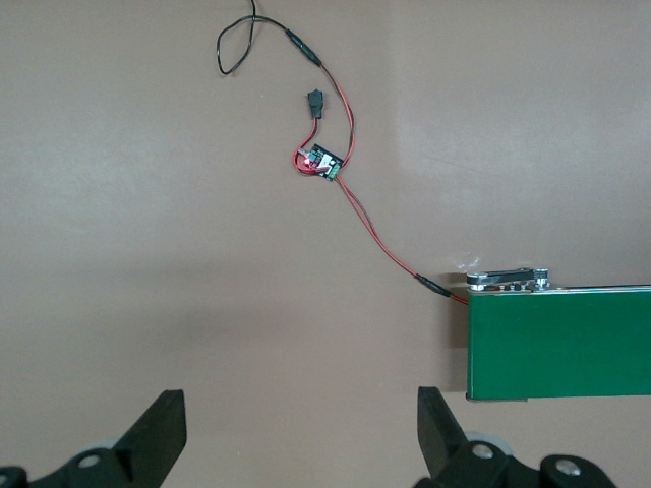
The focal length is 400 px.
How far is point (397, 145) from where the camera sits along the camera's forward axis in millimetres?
574

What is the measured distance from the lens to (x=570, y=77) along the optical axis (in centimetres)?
55.9

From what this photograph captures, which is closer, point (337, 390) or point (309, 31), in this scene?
point (309, 31)

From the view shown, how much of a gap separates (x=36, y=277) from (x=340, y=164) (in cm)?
49.7

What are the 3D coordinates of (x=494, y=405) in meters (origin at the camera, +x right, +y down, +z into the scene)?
(0.262, 0.247, 0.617)

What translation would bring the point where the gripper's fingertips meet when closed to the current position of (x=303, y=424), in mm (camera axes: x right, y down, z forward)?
(-30, 218, 461)

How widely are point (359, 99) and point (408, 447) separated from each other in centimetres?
54.5

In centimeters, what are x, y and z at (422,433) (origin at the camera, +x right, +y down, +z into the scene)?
(3.4, 6.7, 14.2)

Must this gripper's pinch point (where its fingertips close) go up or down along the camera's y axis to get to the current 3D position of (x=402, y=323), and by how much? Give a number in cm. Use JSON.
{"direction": "down", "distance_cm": 5.3}

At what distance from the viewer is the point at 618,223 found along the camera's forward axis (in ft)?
1.908

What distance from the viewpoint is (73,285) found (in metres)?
0.603

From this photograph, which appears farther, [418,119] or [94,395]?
[94,395]

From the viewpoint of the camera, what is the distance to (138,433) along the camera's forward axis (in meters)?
0.117

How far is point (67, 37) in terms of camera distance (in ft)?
1.833

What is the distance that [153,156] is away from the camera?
579mm

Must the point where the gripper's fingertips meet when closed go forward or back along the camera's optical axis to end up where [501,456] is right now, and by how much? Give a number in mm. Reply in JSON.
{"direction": "back", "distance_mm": 62}

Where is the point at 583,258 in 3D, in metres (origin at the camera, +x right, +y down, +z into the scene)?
(0.383, 0.016, 0.588)

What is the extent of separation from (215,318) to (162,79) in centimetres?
36.1

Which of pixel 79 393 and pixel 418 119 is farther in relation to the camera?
pixel 79 393

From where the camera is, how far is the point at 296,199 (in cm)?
58.5

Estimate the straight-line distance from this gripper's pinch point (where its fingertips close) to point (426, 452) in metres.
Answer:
0.054

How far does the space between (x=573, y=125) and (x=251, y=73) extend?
0.471m

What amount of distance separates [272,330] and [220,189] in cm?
22.8

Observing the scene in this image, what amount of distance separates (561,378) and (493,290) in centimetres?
15.5

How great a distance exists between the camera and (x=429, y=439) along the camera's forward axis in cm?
13.2
